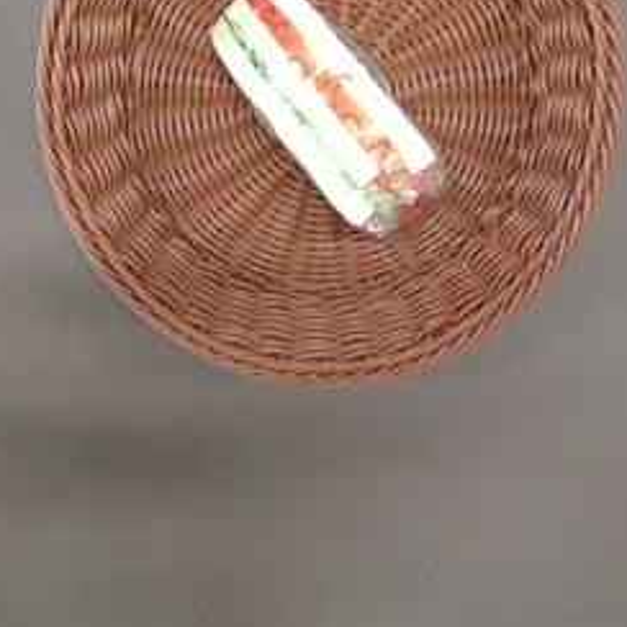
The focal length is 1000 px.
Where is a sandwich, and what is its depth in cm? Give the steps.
Location: (327, 98)
Endpoints: (278, 137), (368, 64)
Span in the image = sqrt((368 - 278)**2 + (137 - 64)**2) = 116 px
Physical span ~ 5.2 cm
Depth = focal length * physical span / span in the image = 1000 * 5.2 / 116 = 44.8 cm
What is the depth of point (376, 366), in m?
0.546
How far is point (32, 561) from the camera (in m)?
0.656
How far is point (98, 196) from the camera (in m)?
0.526
